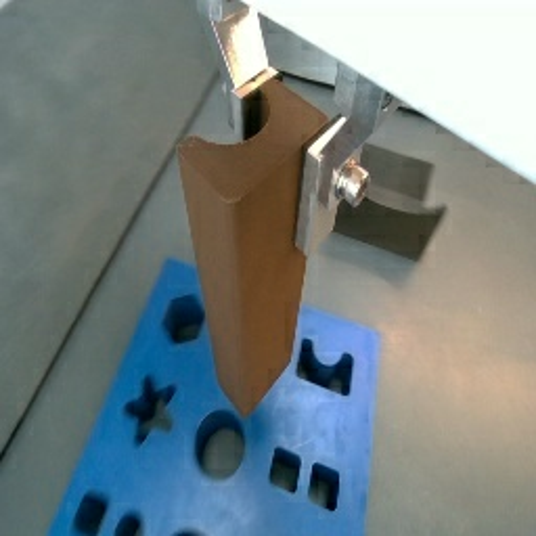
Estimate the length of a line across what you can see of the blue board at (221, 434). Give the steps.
Physical size ≈ 22.5 cm
Endpoints: (109, 396), (367, 485)
Apparent size = √((367 - 109)² + (485 - 396)²) = 273 px
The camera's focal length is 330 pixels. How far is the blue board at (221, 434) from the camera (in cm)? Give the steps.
Depth = focal length × physical size / apparent size = 330 × 22.5 / 273 = 27.2 cm
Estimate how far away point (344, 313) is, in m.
0.38
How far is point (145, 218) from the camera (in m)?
0.44
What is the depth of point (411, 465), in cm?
31.3
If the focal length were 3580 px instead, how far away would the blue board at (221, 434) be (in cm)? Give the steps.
Depth = focal length × physical size / apparent size = 3580 × 22.5 / 273 = 295.1 cm
